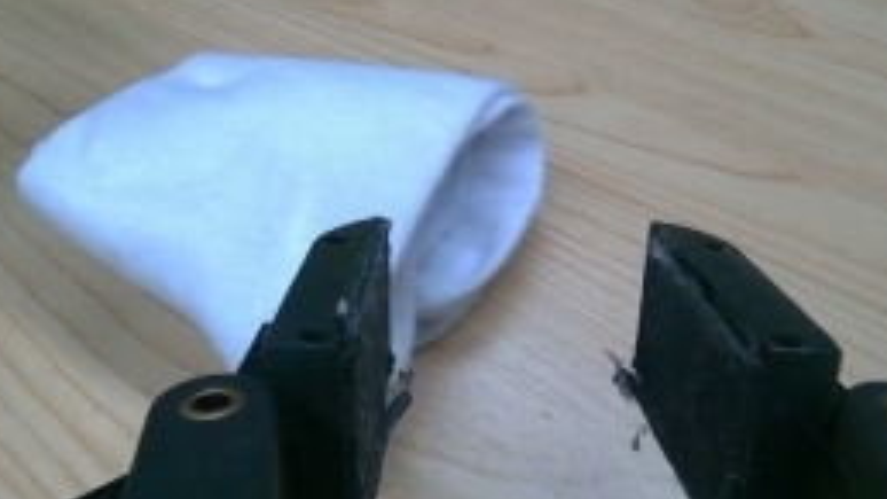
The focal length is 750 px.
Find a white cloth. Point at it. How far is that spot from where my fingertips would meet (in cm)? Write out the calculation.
Where the fingertips would meet: at (515, 301), depth ~ 11.2 cm
White cloth: at (252, 149), depth ~ 15.8 cm
Forward = object depth - fingertip depth = 15.8 - 11.2 = 4.6 cm
Right of the fingertips ~ -5.2 cm
Down from the fingertips ~ -2.9 cm
Distance = sqrt(forward**2 + right**2 + down**2) = sqrt(4.6**2 + (-5.2)**2 + (-2.9)**2) = 7.5 cm
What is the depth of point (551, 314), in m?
0.176
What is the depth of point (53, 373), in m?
0.171
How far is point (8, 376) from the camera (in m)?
0.171
